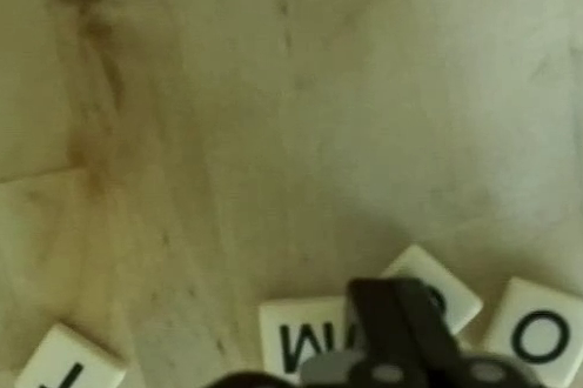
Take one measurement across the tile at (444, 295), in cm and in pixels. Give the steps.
Actual size ≈ 2.0 cm
Edges: (396, 258), (473, 318)
Size in the image = √((473 - 396)² + (318 - 258)²) = 98 px
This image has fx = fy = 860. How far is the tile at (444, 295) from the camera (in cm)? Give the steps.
Depth = focal length × actual size / size in the image = 860 × 2.0 / 98 = 17.6 cm
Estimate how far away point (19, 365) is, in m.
0.190
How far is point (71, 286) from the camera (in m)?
0.182
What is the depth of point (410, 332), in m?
0.145
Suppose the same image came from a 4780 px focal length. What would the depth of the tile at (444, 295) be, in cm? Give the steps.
Depth = focal length × actual size / size in the image = 4780 × 2.0 / 98 = 97.6 cm
